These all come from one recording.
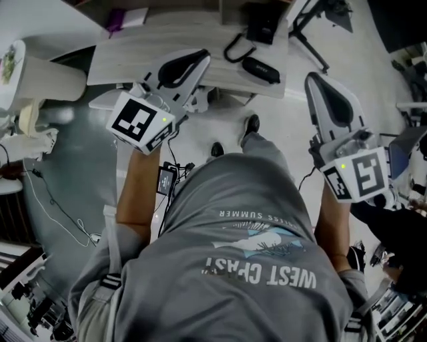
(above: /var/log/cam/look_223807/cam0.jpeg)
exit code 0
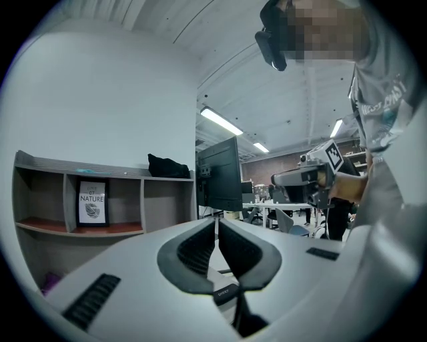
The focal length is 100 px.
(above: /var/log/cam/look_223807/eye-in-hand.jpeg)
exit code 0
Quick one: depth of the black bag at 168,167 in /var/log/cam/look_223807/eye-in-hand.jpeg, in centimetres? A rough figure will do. 48
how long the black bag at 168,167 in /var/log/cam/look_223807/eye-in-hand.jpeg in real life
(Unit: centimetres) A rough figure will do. 20
